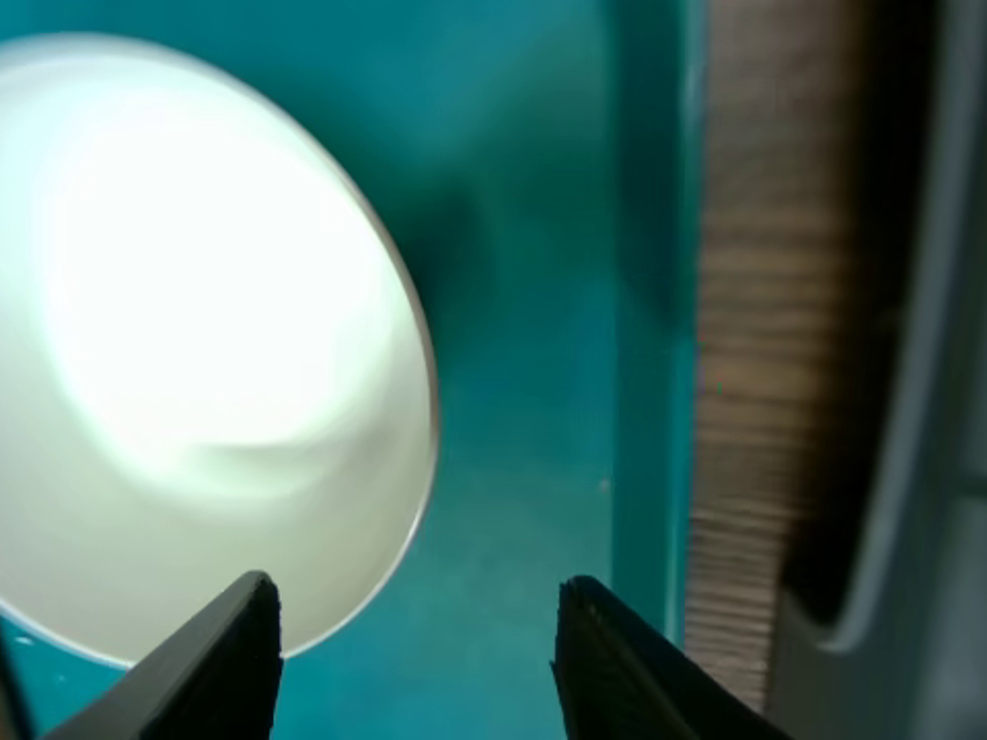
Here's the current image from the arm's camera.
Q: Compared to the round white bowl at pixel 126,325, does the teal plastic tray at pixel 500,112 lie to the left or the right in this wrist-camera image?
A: right
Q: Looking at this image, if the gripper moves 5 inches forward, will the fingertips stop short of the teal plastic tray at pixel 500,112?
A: No.
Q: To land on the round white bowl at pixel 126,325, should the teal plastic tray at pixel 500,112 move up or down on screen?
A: down
